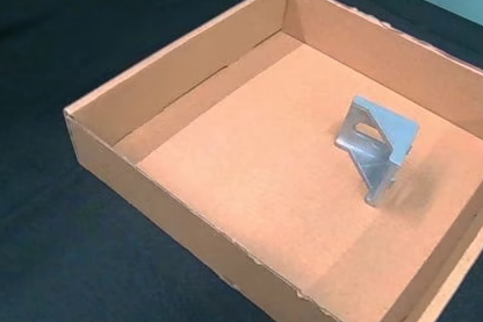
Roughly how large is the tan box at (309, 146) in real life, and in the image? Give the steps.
True span ≈ 19.8 cm
Opposite edges: (163, 50), (476, 256)
Span in the image = √((476 - 163)² + (256 - 50)²) = 375 px
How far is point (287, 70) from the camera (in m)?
0.328
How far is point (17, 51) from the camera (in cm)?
32.5
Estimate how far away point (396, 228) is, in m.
0.252
